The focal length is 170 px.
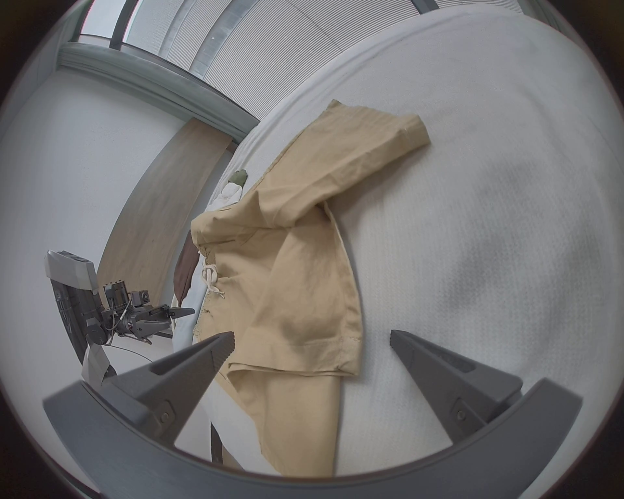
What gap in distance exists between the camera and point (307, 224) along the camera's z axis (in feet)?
0.449

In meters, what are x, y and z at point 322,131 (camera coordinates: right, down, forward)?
(0.017, -0.188, 0.233)

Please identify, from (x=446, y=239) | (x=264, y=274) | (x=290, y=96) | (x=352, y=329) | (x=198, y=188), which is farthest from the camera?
(x=198, y=188)

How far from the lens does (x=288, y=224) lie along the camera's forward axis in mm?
136

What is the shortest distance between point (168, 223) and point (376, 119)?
3.615ft

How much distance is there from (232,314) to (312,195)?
0.216 m

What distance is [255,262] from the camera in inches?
7.85

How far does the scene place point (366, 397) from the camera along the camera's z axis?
0.077 m

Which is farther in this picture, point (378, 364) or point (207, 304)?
point (207, 304)

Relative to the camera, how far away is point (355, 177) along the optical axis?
0.371 feet

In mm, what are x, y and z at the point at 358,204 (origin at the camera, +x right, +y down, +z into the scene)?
(39, -38, 134)

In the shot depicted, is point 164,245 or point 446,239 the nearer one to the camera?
point 446,239

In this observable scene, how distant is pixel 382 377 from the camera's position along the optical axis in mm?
76

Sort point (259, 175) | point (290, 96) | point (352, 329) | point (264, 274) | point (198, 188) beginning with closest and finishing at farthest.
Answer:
point (352, 329) < point (264, 274) < point (259, 175) < point (290, 96) < point (198, 188)

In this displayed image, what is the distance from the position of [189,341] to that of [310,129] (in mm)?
562

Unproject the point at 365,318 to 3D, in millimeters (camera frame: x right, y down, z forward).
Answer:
(34, 43, 99)

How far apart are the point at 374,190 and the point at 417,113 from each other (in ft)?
0.321

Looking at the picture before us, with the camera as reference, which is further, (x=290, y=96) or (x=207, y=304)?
(x=290, y=96)

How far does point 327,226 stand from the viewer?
0.138 m

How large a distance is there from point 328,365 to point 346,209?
4.79 inches

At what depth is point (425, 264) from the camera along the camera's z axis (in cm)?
8.4

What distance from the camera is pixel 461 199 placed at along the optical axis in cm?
7.7

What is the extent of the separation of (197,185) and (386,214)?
121.2cm
